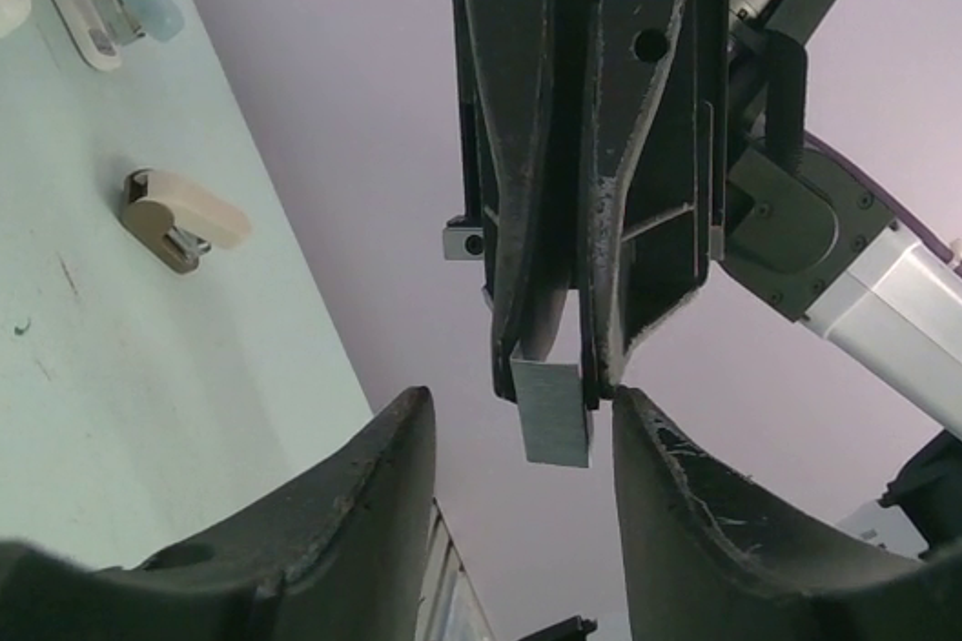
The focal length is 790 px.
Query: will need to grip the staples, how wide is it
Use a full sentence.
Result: The staples has a width of 12mm.
